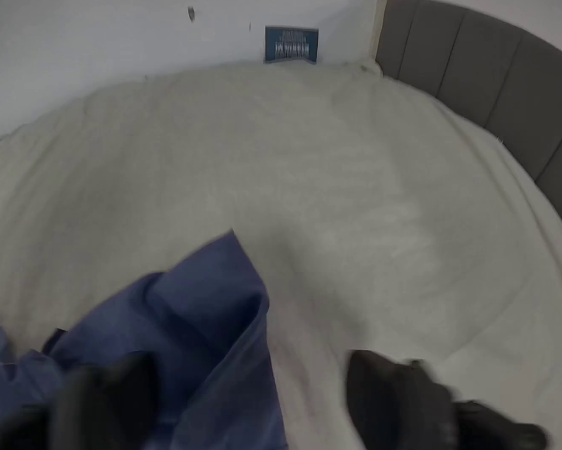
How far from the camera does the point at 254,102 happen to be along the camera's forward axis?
1.170ft

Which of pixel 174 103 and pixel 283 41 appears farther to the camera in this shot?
pixel 283 41

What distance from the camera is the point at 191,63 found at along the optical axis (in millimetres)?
623

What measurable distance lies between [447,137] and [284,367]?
41.1cm

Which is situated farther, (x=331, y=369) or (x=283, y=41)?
(x=283, y=41)

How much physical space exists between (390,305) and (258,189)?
0.474 ft

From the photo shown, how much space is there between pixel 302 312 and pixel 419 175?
0.213 m

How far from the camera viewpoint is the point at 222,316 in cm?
12.1

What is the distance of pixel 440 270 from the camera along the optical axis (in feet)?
0.572

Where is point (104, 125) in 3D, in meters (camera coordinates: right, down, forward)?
(-0.298, -0.183, 0.321)

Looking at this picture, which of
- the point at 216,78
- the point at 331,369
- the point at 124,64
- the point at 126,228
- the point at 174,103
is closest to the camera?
the point at 331,369

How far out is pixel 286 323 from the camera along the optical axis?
0.142 meters

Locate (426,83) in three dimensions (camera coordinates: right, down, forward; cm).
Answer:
(36.3, -35.1, 46.6)

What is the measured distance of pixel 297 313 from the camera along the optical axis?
14.7 cm

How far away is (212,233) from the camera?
181 mm

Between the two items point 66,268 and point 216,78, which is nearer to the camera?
point 66,268

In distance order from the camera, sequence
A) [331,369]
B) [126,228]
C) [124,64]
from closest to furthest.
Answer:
[331,369]
[126,228]
[124,64]

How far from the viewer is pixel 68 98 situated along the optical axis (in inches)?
20.72

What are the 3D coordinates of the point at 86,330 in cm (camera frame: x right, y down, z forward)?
(-12.1, 6.5, 10.7)

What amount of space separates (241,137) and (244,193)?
10.2 centimetres

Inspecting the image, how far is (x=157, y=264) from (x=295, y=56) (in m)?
0.806

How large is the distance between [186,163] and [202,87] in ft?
0.981

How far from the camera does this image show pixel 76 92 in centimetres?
53.1
